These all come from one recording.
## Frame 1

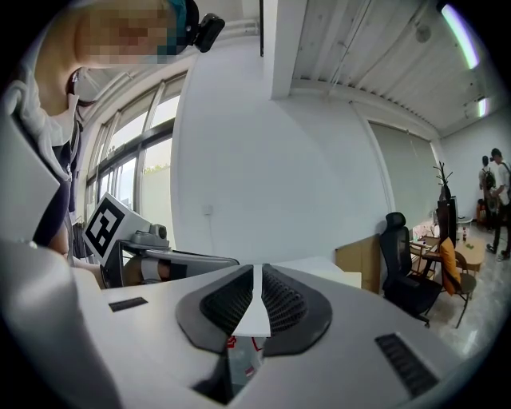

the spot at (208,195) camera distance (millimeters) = 1003
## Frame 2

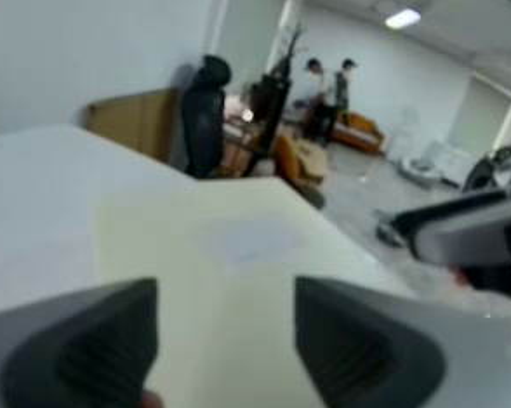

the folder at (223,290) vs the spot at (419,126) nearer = folder at (223,290)
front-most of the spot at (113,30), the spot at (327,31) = spot at (113,30)
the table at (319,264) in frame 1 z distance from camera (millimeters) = 659
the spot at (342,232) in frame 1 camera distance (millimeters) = 955
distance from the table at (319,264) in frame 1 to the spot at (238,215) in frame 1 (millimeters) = 698
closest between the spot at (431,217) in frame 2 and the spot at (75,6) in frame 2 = spot at (431,217) in frame 2
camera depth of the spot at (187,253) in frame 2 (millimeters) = 209
